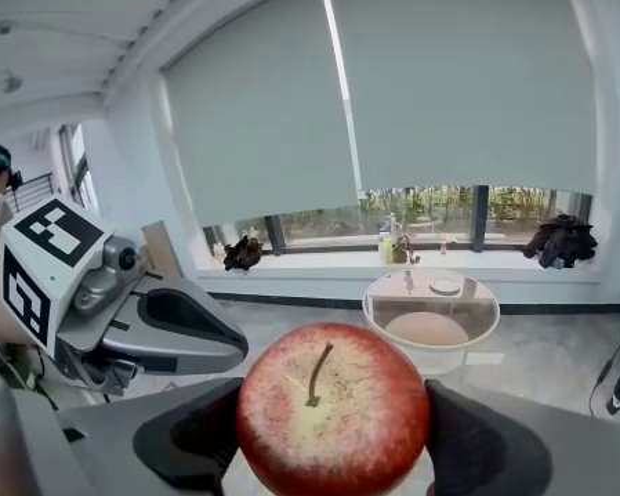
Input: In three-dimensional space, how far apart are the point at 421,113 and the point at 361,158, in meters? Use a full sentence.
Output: The actual distance between the point at 421,113 and the point at 361,158 is close to 0.530 meters.
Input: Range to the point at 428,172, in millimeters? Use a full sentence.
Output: In this image, the depth of the point at 428,172 is roughly 1332 millimeters.
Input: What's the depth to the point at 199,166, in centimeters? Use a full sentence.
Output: From the viewpoint of this photo, the point at 199,166 is 215.4 centimeters away.
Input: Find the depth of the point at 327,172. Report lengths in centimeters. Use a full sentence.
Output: The point at 327,172 is at a depth of 163.9 centimeters.
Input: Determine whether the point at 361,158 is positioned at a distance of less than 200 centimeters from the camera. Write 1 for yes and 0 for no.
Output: 1
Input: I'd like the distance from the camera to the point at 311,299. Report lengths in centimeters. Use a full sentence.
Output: Looking through the camera, the point at 311,299 is about 192.3 centimeters away.
